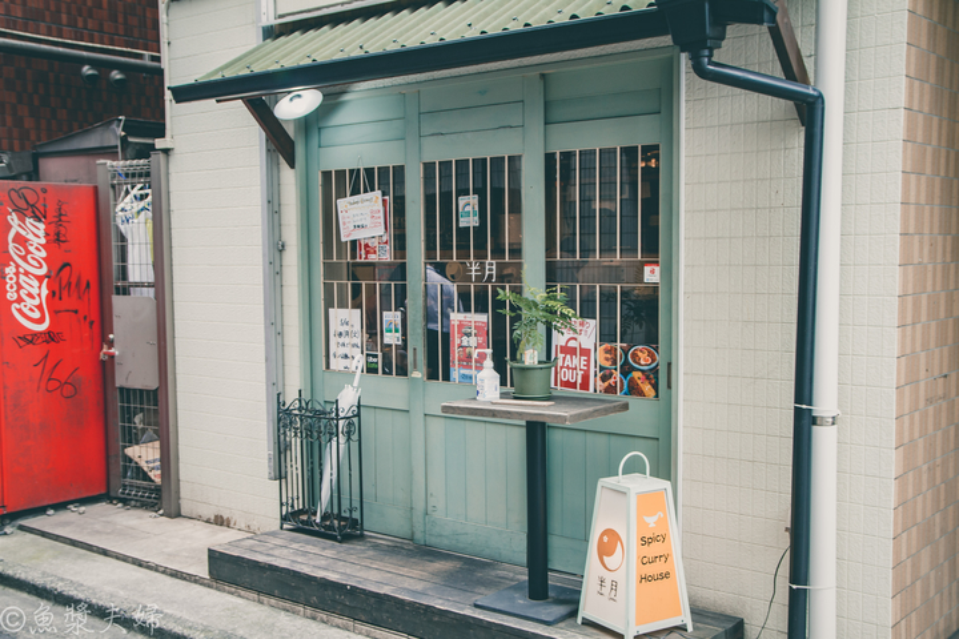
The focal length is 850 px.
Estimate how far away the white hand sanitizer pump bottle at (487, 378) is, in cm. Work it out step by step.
Opposite edges: (487, 349), (488, 401)
Actual size ≈ 27.3 cm
Apparent size = √((488 − 487)² + (401 − 349)²) = 52 px
Depth = focal length × actual size ÷ apparent size = 850 × 27.3 ÷ 52 = 446.2 cm
